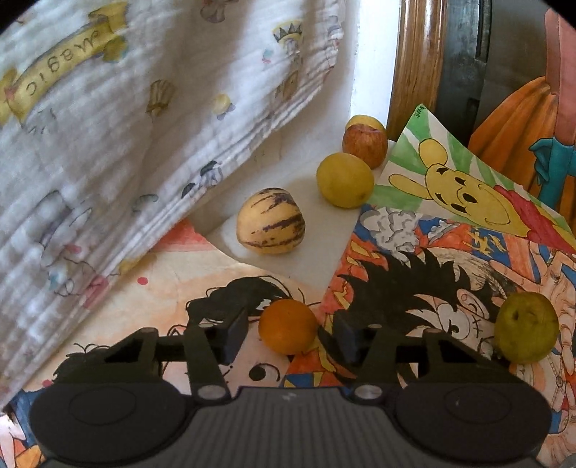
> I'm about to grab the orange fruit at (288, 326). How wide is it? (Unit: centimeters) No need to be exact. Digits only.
3
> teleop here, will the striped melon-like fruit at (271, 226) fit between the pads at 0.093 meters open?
Yes
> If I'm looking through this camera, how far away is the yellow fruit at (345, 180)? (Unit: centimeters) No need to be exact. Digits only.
25
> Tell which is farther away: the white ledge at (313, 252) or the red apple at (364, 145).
red apple
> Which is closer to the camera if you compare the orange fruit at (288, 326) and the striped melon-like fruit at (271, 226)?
orange fruit
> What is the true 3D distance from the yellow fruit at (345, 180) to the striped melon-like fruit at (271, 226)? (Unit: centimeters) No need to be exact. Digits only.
10
